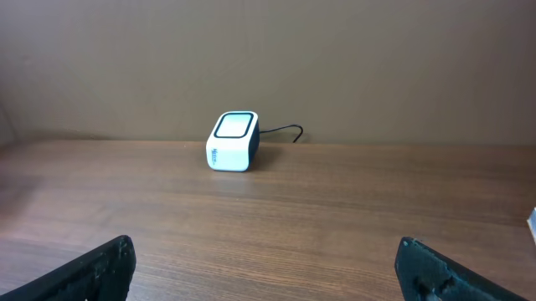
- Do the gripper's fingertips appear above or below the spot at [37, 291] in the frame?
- above
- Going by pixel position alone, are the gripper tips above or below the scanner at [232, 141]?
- below
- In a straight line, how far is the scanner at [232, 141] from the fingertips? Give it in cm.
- approx. 44.0 cm
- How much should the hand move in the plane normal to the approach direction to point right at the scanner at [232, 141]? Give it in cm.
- 6.7 cm to the left and 13.3 cm down
